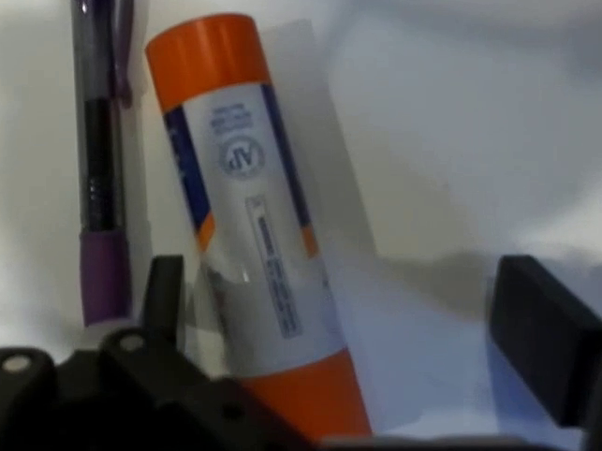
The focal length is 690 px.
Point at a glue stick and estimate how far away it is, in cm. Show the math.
Position in the image: (243, 196)
Opposite edges: (199, 250), (309, 218)
Size in pixels = sqrt((309 - 199)**2 + (250 - 218)**2) = 115 px
Physical size ~ 2.5 cm
Distance = focal length * physical size / size in pixels = 690 * 2.5 / 115 = 15.0 cm
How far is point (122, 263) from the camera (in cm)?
17.4
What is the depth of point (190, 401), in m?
0.096
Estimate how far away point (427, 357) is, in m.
0.177
